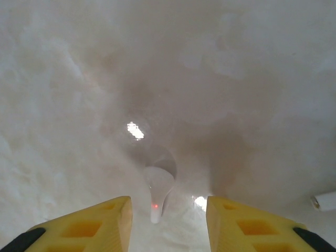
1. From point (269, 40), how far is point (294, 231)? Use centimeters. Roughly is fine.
7 centimeters.
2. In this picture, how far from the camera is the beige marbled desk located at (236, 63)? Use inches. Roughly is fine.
3 inches.
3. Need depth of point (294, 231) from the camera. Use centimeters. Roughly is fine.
6 centimeters.
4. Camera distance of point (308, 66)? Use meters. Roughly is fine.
0.08 meters.
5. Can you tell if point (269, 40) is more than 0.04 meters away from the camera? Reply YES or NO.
YES.
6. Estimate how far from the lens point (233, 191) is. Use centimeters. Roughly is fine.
10 centimeters.
